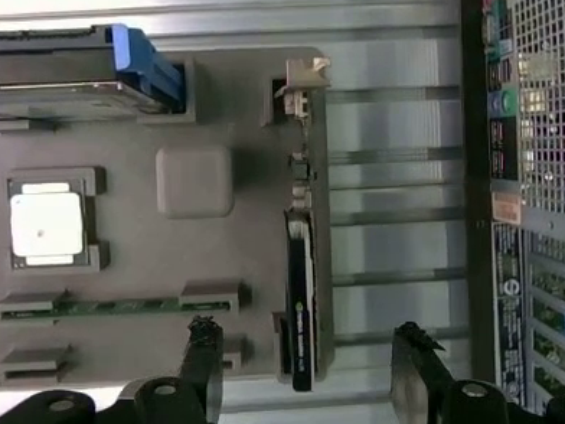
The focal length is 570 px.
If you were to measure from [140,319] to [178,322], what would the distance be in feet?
0.078

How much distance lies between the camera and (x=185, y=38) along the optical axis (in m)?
0.356

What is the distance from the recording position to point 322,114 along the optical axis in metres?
0.355

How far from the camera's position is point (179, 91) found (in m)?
0.312

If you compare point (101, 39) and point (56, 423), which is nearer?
point (56, 423)

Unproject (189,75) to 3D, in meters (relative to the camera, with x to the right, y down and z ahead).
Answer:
(-0.052, -0.076, 0.313)

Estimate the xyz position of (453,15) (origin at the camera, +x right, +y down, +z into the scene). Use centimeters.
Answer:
(11.0, -12.7, 35.7)

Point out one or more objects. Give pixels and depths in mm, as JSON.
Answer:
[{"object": "gpu", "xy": [301, 276], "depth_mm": 291}]

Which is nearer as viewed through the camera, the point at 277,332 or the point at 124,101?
the point at 124,101

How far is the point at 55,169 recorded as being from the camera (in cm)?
34.7

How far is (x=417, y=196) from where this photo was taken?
371 mm

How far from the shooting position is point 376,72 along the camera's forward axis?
36.1 centimetres

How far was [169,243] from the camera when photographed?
0.365 meters

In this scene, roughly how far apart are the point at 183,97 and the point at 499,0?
0.190 meters

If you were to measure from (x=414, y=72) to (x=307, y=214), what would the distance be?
0.135m

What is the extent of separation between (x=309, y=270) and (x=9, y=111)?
0.559 ft

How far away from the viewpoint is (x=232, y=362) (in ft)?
1.148

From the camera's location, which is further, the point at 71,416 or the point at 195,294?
the point at 195,294
